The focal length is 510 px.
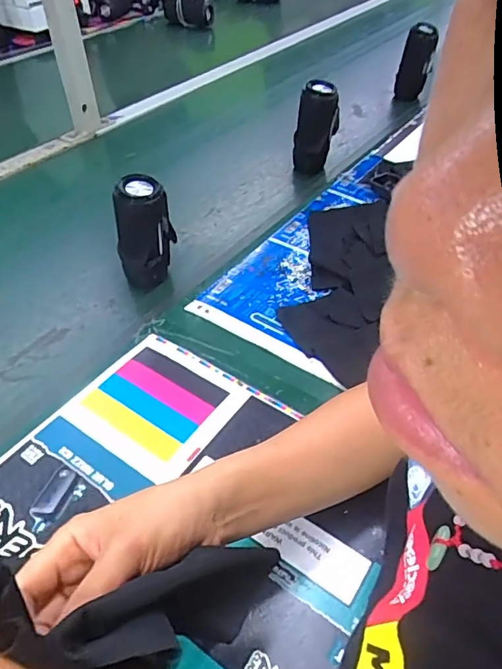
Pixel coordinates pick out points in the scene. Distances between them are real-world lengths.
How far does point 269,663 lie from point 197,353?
0.32m

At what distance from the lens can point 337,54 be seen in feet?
4.09

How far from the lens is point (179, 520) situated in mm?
304

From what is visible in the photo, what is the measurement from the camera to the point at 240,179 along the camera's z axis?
0.89 metres

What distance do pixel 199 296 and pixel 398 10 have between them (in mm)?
1255

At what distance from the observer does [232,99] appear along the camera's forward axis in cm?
112.7

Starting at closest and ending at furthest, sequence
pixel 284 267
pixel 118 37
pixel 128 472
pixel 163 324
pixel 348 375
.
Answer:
pixel 128 472 < pixel 348 375 < pixel 163 324 < pixel 284 267 < pixel 118 37

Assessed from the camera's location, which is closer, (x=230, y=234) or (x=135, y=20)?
(x=230, y=234)

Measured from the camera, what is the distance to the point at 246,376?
572mm

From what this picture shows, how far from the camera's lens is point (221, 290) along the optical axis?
26.65 inches

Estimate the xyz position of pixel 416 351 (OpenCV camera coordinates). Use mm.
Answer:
(31, 3, 95)

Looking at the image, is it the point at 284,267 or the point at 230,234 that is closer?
the point at 284,267

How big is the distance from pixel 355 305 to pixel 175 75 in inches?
53.94

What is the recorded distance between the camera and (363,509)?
455 mm

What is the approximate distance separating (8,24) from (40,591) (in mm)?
1579

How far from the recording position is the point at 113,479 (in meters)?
0.49

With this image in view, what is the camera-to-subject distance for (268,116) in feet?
3.47

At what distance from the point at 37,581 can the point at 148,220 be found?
44.2cm

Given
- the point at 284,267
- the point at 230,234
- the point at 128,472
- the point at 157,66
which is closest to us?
the point at 128,472

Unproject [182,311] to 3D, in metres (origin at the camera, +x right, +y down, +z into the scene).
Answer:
(-0.088, -0.030, 0.654)

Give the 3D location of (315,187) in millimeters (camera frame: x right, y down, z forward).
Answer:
(110, -249, 865)

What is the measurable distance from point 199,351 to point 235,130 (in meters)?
0.59

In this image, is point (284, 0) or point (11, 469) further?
point (284, 0)
